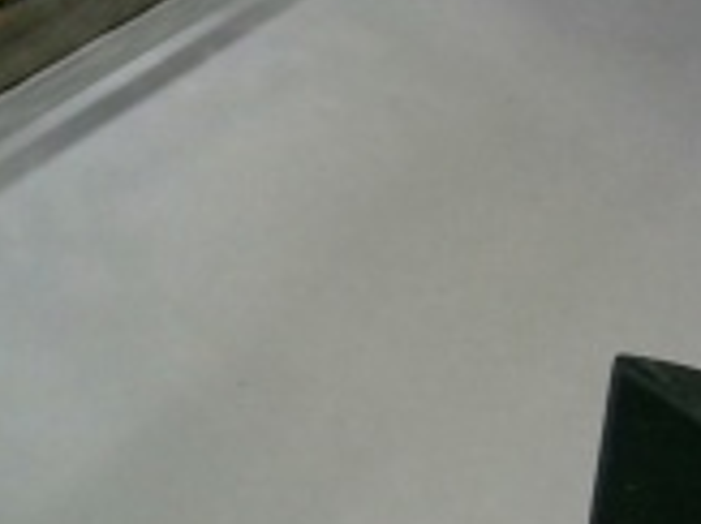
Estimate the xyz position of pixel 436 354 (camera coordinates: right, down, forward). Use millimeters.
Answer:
(20, 23, 232)

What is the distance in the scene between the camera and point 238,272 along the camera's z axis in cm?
23.0

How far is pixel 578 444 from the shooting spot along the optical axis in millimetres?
227

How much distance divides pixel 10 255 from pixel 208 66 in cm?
8.7

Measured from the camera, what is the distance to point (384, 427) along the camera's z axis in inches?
8.48

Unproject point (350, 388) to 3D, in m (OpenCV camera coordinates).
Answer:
(-0.001, 0.030, 0.219)

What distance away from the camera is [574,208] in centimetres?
27.4

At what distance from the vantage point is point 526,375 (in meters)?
0.235

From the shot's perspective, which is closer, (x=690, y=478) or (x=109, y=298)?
(x=690, y=478)

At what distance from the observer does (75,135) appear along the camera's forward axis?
0.795 feet

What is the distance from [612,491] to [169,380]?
0.127 metres

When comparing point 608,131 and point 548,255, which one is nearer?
point 548,255

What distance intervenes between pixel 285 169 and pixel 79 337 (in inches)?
3.02

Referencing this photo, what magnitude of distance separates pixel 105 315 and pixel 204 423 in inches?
1.38

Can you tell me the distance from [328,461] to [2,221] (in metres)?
0.098

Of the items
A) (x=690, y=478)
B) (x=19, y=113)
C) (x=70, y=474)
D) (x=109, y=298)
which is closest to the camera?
(x=690, y=478)

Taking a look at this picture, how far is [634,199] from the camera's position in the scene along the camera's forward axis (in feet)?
0.926

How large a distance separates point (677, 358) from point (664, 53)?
0.119 meters

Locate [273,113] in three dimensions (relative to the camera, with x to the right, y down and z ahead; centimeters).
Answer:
(-2.3, -4.1, 26.5)

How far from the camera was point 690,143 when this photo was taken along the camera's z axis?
30.3cm

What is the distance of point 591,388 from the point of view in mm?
238

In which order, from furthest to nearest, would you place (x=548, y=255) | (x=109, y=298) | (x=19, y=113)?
1. (x=548, y=255)
2. (x=19, y=113)
3. (x=109, y=298)

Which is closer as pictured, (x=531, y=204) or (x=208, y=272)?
(x=208, y=272)
